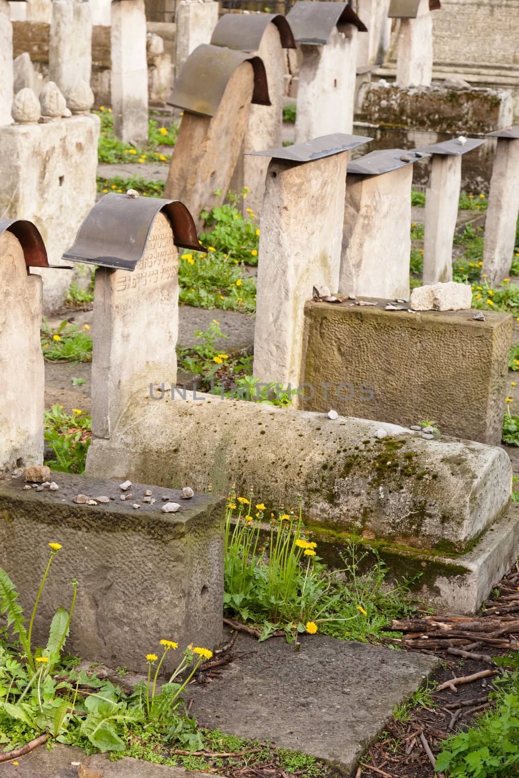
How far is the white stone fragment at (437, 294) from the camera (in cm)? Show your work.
Opposite edges: (410, 296), (472, 296)
Real size ≈ 32.3 cm
Size in pixels = 472 − 410 = 62 px
Focal length ≈ 1960 px
Depth = focal length × real size ÷ size in pixels = 1960 × 32.3 ÷ 62 = 1021.1 cm
